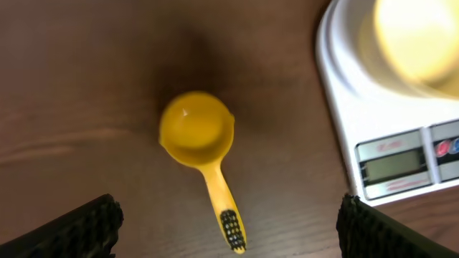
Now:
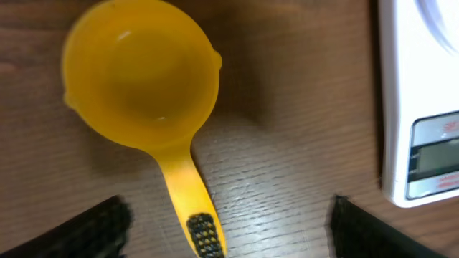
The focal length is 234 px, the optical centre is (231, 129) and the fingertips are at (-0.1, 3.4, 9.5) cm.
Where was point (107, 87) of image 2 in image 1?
[178, 137]
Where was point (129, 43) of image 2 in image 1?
[188, 114]
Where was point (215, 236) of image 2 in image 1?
[238, 228]
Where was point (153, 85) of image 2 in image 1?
[199, 135]
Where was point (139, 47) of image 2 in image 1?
[192, 116]
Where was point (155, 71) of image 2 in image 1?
[201, 127]
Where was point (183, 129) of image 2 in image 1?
[216, 154]
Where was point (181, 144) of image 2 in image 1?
[215, 163]
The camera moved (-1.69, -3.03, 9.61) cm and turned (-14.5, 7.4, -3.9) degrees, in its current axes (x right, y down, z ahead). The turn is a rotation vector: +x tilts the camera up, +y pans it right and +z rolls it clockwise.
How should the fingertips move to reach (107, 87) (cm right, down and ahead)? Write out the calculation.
Match in image 1: (178, 137)
Lens distortion: small
With the camera's turn undone = (178, 137) rotated by (14.5, -7.4, 3.9) degrees = (145, 71)
Disparity in x = 145 - 107 = 38 px
Pixels from centre = 145 - 231 = -86 px
Depth = (focal length * move right - pixels from centre * move ahead) / disparity = (234 * (-1.69) - (-86) * 9.61) / 38 = (-395.46 - (-826.46)) / 38 = 431 / 38 = 11.3 cm
Right of the camera = (x - centre x) * depth / focal length = (107 - 231) * 11.3 / 234 = -6.0 cm
Down from the camera = (y - centre y) * depth / focal length = (87 - 129) * 11.3 / 234 = -2.0 cm
Offset = (right, down, depth) - fingertips = (-6.0, -2.0, 11.3) - (-0.1, 3.4, 9.5) = (-5.9, -5.4, 1.8) cm
Between the fingers? no
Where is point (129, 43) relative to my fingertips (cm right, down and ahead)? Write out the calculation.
Match in image 1: (188, 114)
Lens distortion: small
With the camera's turn undone = (188, 114) rotated by (14.5, -7.4, 3.9) degrees = (156, 46)
Disparity in x = 156 - 129 = 27 px
Pixels from centre = 156 - 231 = -75 px
Depth = (focal length * move right - pixels from centre * move ahead) / disparity = (234 * (-1.69) - (-75) * 9.61) / 27 = (-395.46 - (-720.75)) / 27 = 325.29 / 27 = 12.0 cm
Right of the camera = (x - centre x) * depth / focal length = (129 - 231) * 12.0 / 234 = -5.2 cm
Down from the camera = (y - centre y) * depth / focal length = (43 - 129) * 12.0 / 234 = -4.4 cm
Offset = (right, down, depth) - fingertips = (-5.2, -4.4, 12.0) - (-0.1, 3.4, 9.5) = (-5.1, -7.8, 2.5) cm
Between the fingers? no
